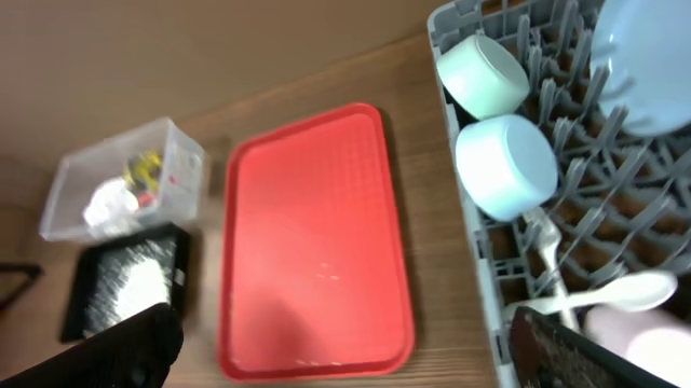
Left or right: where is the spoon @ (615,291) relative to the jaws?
right

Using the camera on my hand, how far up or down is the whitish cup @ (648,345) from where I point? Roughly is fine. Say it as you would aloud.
fifteen centimetres down

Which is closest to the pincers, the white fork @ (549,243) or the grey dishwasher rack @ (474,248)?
the grey dishwasher rack

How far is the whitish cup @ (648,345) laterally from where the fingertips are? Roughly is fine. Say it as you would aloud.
twenty-four centimetres to the right

